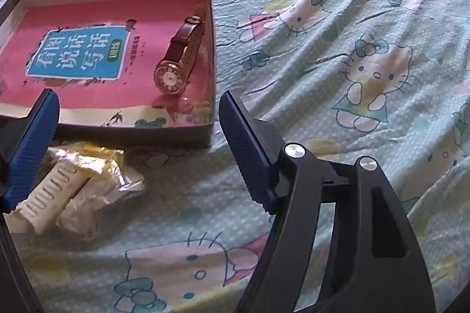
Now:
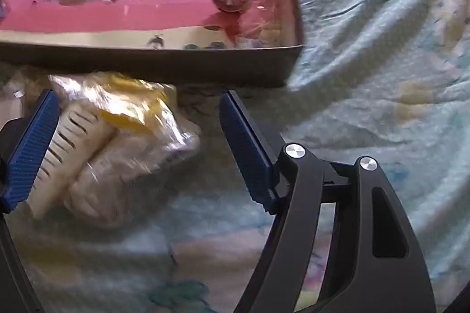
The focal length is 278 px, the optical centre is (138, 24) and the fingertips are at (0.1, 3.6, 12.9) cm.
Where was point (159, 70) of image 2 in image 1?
[118, 139]
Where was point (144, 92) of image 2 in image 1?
[107, 155]
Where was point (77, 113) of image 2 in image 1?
[62, 167]
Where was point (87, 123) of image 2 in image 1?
[69, 173]
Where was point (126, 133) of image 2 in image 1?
[95, 179]
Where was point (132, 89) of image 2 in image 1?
[99, 154]
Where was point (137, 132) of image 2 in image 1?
[103, 179]
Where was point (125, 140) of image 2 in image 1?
[95, 184]
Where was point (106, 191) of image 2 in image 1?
[83, 216]
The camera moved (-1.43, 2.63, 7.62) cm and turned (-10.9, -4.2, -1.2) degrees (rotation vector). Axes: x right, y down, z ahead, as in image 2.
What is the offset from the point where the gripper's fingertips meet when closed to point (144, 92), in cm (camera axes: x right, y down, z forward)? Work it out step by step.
In image 1: (107, 155)
Lens distortion: too large to triangulate
Depth ≈ 14.0 cm
Right of the camera = (x − centre x) × depth / focal length = (144 − 138) × 14.0 / 278 = 0.3 cm
Down from the camera = (y − centre y) × depth / focal length = (92 − 24) × 14.0 / 278 = 3.4 cm
Offset = (right, down, depth) − fingertips = (0.3, 3.4, 14.0) − (0.1, 3.6, 12.9) = (0.2, -0.2, 1.1) cm
Would closing now pinch that exact spot? maybe
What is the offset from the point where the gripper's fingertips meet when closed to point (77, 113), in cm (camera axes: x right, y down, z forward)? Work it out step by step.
In image 1: (62, 167)
Lens distortion: too large to triangulate
Depth ≈ 13.8 cm
Right of the camera ≈ -3.2 cm
Down from the camera ≈ 4.7 cm
Offset = (right, down, depth) − fingertips = (-3.2, 4.7, 13.8) − (0.1, 3.6, 12.9) = (-3.3, 1.1, 0.9) cm
Would closing now pinch that exact spot? maybe
